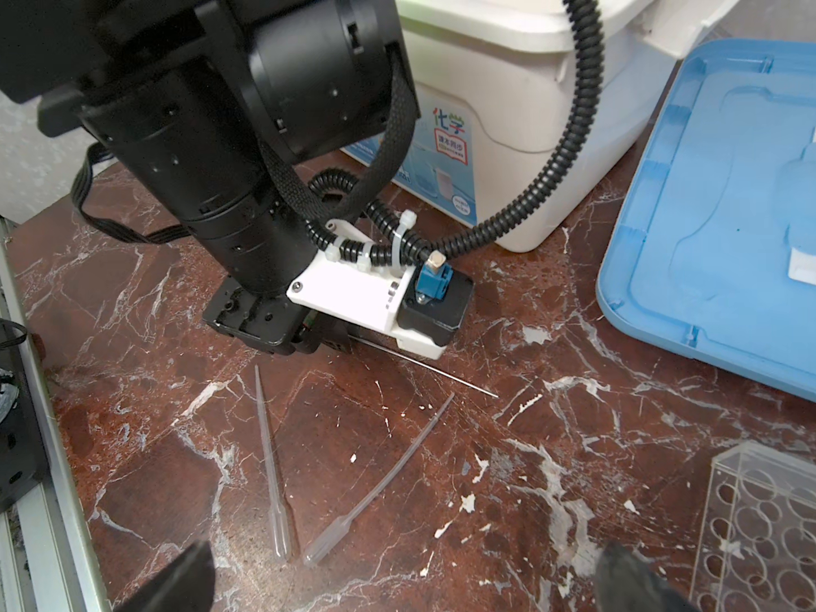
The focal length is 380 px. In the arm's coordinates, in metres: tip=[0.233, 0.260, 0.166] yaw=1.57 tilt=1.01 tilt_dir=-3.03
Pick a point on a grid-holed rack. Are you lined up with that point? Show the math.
Grid-holed rack: pixel (811, 528)
Spot straight below the gripper: (446, 573)
Offset right in the image ≈ 0.192 m
Offset up in the image ≈ 0.016 m
Image right, in the arm's axes = (cos(yaw), sin(yaw)) = (cos(1.57), sin(1.57)) = (0.001, 1.000)
Image up, in the arm's axes = (-sin(yaw), cos(yaw)) = (-1.000, 0.001)
Move = offset right * image right + offset up * image up = 0.192 * (0.001, 1.000) + 0.016 * (-1.000, 0.001) = (-0.016, 0.192) m
New position = tip + move = (0.233, 0.260) + (-0.016, 0.192) = (0.217, 0.452) m
Length of the move = sqrt((-0.016)^2 + 0.192^2) = 0.193 m
Lined up (within 0.02 m)? 0.193 >= 0.02, so no
